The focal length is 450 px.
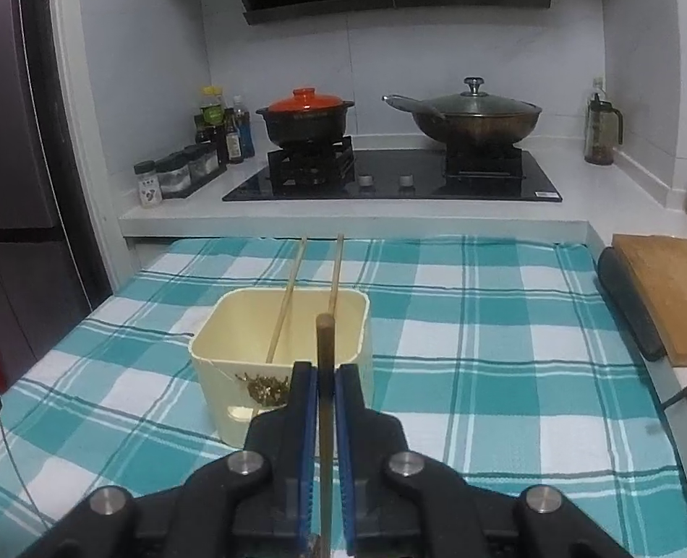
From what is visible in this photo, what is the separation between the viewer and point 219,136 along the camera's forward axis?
1.27 metres

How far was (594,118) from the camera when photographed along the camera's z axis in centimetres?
101.1

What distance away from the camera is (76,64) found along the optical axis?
75.7 cm

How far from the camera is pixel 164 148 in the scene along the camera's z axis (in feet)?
3.69

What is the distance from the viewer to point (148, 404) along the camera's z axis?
19.64 inches

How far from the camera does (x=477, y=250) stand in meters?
0.78

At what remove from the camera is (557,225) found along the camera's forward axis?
29.51 inches

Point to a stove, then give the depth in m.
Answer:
(388, 176), 1.020 m

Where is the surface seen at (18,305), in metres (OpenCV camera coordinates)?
(-1.073, 0.102, 1.186)

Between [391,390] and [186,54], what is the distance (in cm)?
118.2

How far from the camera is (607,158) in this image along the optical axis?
1046 mm

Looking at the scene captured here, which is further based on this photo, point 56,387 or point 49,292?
point 49,292

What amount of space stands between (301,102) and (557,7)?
80.5 centimetres

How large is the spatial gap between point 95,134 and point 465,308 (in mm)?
852

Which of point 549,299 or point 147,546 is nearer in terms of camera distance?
point 147,546

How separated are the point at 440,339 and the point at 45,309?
1181mm

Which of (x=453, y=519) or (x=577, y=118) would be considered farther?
(x=577, y=118)

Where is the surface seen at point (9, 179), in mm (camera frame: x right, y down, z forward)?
(-911, -261, 939)
